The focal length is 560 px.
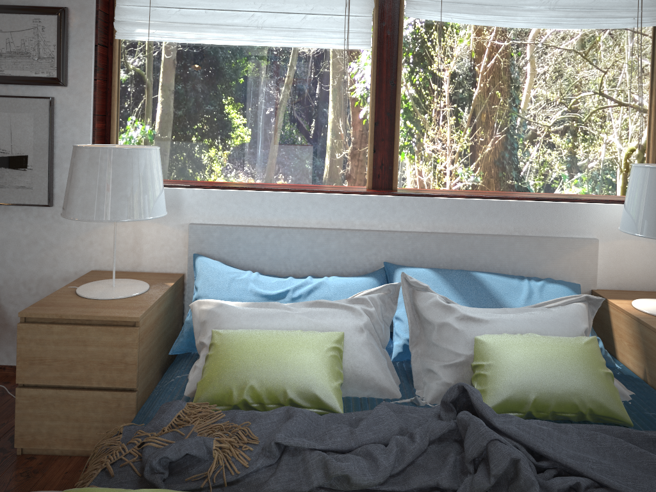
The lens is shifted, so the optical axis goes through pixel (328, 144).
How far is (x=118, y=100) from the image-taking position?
272 cm

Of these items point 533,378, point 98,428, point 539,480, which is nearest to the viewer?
point 539,480

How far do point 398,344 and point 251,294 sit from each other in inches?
24.4

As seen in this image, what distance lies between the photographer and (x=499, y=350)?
72.9 inches

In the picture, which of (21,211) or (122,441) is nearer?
(122,441)

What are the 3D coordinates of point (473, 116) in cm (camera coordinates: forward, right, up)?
(271, 70, 13)

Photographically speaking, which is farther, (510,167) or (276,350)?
(510,167)

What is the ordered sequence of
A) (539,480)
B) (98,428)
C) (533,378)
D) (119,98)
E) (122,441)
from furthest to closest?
(119,98)
(98,428)
(533,378)
(122,441)
(539,480)

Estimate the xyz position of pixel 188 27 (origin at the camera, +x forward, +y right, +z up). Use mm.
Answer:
(2649, -663, 556)

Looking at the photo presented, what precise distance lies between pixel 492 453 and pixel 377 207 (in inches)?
55.5

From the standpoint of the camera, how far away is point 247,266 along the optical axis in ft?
8.38

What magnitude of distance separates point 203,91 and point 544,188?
5.66ft

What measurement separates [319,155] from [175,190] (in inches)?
27.4

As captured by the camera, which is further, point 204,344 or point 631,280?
point 631,280

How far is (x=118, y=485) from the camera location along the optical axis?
1377 millimetres

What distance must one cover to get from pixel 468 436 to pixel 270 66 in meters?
1.86

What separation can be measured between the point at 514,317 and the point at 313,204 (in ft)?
3.25

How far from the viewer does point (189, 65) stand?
2.71 metres

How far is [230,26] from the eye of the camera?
267cm

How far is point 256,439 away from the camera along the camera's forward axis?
1.45 m

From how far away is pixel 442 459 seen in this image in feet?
4.37

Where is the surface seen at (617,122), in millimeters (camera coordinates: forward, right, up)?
(2709, 1405, 109)

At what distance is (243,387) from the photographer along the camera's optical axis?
1.72 m
